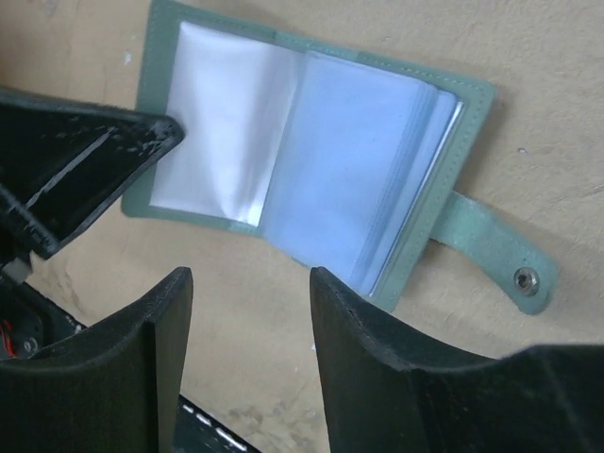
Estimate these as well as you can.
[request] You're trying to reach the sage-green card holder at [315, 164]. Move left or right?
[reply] Right
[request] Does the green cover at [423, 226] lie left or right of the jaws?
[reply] Right
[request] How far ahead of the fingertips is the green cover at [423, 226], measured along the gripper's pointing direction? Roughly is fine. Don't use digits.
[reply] Twenty-nine millimetres
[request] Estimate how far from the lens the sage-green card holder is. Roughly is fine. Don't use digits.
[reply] One hundred ninety-three millimetres
